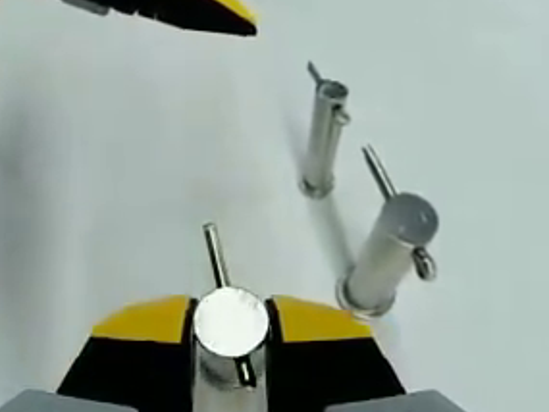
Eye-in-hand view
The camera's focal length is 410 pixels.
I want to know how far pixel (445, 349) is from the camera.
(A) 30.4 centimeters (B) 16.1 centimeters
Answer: (B)
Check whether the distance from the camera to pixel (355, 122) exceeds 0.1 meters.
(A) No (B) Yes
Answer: (B)
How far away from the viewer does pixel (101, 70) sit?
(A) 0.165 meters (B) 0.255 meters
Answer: (B)
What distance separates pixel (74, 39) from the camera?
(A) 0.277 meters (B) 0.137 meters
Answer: (A)
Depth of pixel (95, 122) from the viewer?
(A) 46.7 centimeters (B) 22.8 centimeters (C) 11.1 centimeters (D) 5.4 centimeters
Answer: (B)
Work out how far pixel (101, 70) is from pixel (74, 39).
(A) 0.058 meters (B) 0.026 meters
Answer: (A)
